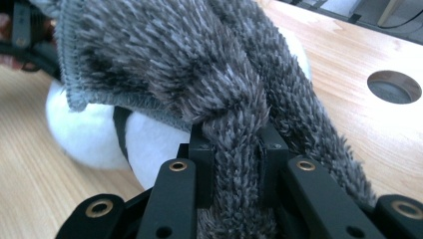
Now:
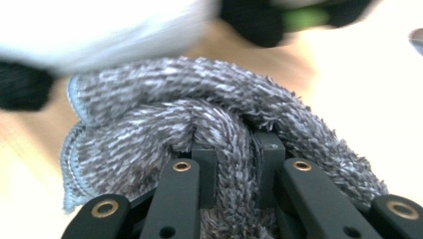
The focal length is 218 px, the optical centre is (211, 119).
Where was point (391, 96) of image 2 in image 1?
[354, 136]
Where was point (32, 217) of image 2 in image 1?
[43, 229]
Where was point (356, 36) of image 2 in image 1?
[328, 80]
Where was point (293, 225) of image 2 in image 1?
on the gripper
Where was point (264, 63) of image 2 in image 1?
hidden
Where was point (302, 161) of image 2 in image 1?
on the gripper
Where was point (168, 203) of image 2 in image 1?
on the gripper
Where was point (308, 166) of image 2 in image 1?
on the gripper
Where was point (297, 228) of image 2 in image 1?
on the gripper
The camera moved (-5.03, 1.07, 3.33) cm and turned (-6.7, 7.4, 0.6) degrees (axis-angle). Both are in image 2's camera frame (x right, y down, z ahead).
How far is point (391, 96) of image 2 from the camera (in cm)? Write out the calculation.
Match in image 1: (354, 136)
Lens distortion: small
With the camera's turn undone = (354, 136) rotated by (6.7, -7.4, -0.6) degrees = (316, 109)
Shift in x = 316 - 391 = -75 px
Pixels from centre = 316 - 211 = 105 px
Depth = (focal length * move right - pixels from centre * move ahead) / shift = (218 * (-5.03) - 105 * 3.33) / (-75) = (-1096.54 - 349.65) / (-75) = -1446.19 / (-75) = 19.3 cm
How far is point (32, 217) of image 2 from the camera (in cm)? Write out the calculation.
Match in image 1: (43, 229)
Lens distortion: small
With the camera's turn undone = (43, 229) rotated by (6.7, -7.4, -0.6) degrees = (5, 211)
Shift in x = 5 - 32 = -27 px
Pixels from centre = 5 - 211 = -206 px
Depth = (focal length * move right - pixels from centre * move ahead) / shift = (218 * (-5.03) - (-206) * 3.33) / (-27) = (-1096.54 - (-685.98)) / (-27) = -410.56 / (-27) = 15.2 cm
